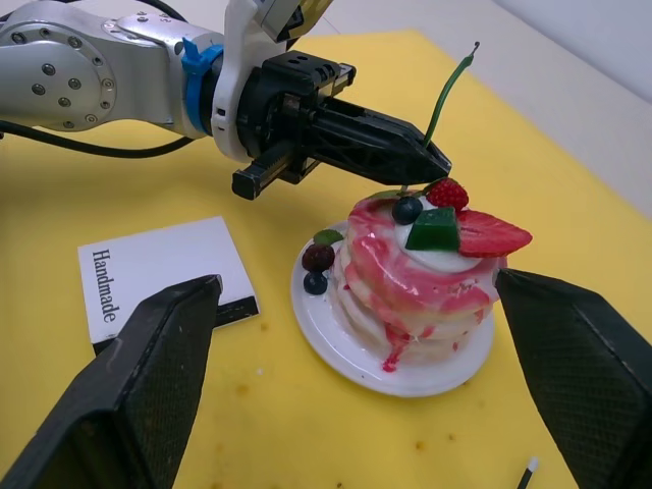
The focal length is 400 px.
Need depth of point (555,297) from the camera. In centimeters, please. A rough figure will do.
8 cm
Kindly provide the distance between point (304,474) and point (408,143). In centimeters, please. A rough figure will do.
16 cm
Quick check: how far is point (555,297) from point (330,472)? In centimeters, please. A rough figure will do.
15 cm
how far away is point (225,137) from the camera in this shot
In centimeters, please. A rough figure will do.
20 cm
